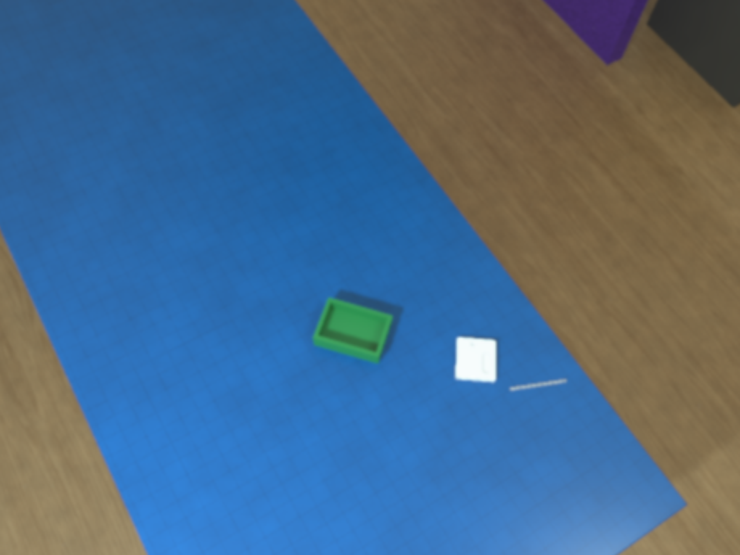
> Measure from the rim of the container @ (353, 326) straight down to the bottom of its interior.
0.8 inches.
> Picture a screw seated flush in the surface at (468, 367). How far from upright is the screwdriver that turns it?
0°.
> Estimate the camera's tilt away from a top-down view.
30°.
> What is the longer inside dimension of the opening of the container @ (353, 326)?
3.4 inches.
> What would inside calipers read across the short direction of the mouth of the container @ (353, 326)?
2.2 inches.
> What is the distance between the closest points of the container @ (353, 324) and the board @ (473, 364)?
3.9 inches.
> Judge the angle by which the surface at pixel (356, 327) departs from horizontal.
0°.
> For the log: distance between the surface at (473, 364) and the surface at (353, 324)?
7.2 inches.
